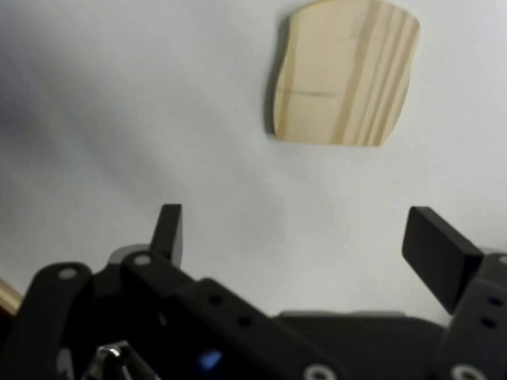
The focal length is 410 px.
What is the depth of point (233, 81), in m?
0.207
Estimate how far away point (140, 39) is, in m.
0.195
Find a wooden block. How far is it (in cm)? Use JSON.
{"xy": [346, 71], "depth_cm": 20.2}
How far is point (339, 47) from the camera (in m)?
0.197
